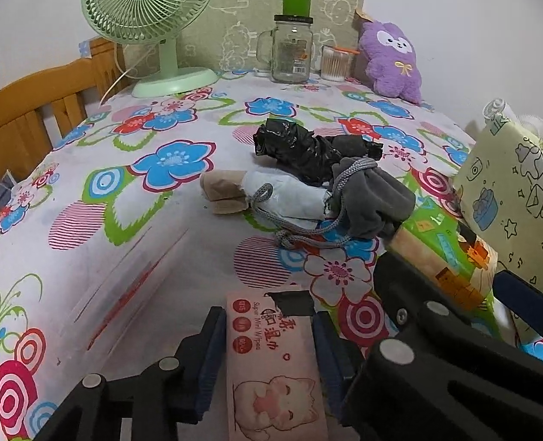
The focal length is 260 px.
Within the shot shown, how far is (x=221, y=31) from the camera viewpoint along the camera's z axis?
481 mm

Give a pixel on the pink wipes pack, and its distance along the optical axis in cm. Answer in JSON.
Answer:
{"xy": [275, 381], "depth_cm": 9.2}

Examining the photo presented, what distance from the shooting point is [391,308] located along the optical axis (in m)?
0.08

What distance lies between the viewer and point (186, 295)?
13.2 cm

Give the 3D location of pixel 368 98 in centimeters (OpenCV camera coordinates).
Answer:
(18.0, -23.2, 43.4)

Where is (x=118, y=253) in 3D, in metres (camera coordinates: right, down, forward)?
(-0.099, 0.019, 0.150)

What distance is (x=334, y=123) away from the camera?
0.31m

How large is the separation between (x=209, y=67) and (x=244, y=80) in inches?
5.97

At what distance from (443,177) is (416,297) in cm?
23.2

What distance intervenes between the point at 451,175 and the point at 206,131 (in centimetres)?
28.4

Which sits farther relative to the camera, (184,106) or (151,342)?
(184,106)

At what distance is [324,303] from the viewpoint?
13.3 centimetres

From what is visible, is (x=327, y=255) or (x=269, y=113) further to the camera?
(x=269, y=113)

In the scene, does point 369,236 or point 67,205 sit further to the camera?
point 67,205

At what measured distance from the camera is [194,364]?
0.07 metres

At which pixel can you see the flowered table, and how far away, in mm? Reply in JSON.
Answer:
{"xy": [127, 222], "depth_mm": 171}

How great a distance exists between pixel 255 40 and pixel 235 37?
0.148 ft

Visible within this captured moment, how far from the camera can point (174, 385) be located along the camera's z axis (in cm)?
6.3

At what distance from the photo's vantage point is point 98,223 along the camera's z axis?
0.17 meters
